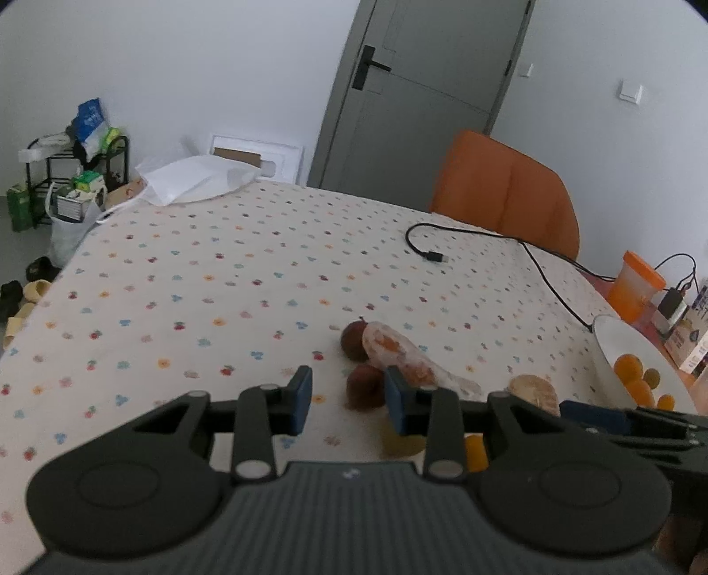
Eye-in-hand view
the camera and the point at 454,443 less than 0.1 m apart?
Yes.
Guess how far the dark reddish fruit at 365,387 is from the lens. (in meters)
About 0.163 m.
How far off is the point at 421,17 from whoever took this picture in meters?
About 1.126 m.
